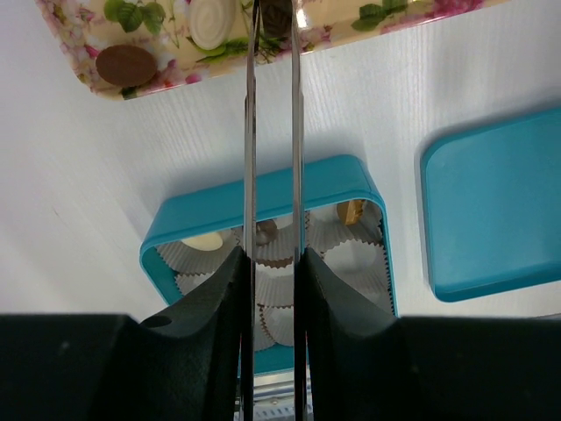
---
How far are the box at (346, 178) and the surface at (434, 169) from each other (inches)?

approximately 3.4 inches

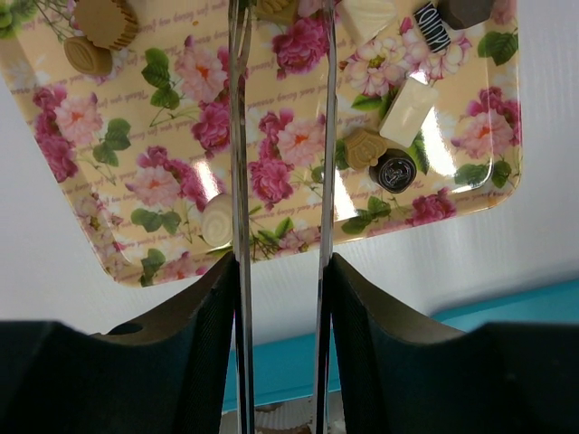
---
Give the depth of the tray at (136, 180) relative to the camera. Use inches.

approximately 9.8 inches

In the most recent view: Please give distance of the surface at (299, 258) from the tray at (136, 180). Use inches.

approximately 5.1 inches

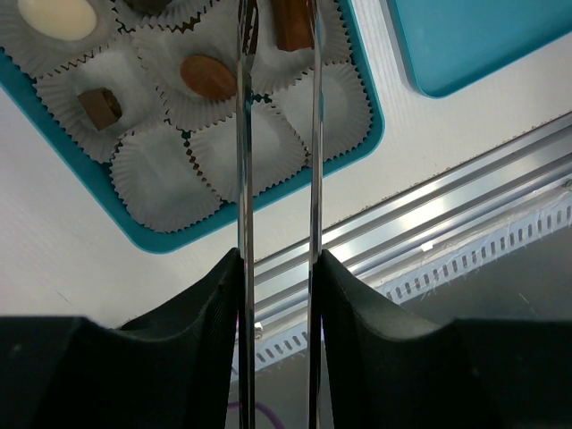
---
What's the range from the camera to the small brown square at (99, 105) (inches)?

approximately 8.6 inches

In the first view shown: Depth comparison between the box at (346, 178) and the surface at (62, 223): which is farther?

the surface at (62, 223)

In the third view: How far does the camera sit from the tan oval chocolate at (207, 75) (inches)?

approximately 8.9 inches

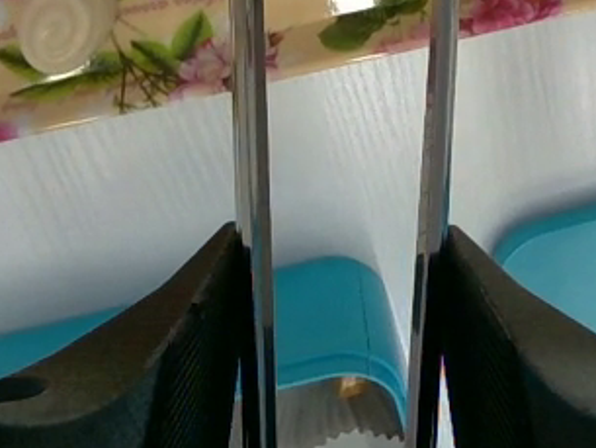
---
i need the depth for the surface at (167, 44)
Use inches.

approximately 9.7 inches

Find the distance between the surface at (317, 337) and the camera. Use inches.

approximately 10.4 inches

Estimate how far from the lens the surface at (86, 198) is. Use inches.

approximately 11.1 inches

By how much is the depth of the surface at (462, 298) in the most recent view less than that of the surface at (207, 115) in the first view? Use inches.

5.6 inches

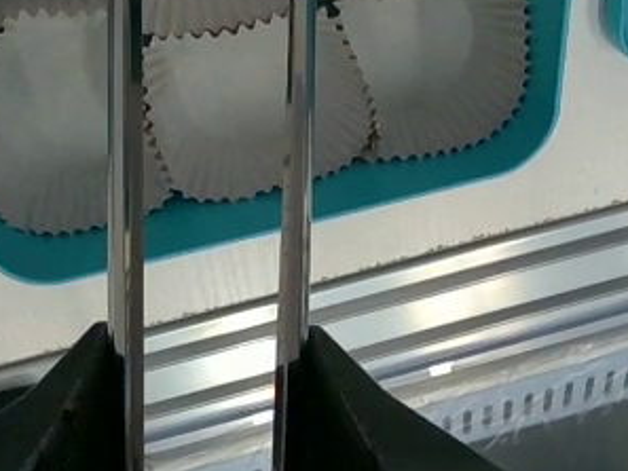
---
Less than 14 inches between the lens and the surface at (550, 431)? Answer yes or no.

no

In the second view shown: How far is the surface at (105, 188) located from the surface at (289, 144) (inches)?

approximately 5.3 inches

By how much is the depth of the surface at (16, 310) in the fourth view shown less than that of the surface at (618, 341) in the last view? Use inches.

4.7 inches

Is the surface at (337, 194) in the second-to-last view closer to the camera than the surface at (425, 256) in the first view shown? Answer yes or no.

yes

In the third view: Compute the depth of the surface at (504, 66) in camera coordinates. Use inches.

approximately 10.6 inches

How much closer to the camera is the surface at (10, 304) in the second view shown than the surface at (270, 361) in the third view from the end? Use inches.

3.4 inches

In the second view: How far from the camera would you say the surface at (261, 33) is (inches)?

approximately 8.2 inches

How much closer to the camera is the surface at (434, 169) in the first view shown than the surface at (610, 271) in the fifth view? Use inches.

4.8 inches

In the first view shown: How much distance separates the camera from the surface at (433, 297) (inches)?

approximately 14.5 inches

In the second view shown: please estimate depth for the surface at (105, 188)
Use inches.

approximately 9.9 inches

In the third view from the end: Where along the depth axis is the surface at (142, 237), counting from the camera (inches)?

approximately 9.5 inches

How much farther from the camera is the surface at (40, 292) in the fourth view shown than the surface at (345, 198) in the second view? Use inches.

2.2 inches

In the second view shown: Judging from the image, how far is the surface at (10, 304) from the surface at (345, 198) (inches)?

approximately 11.5 inches

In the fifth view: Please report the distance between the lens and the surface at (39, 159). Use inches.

approximately 10.8 inches

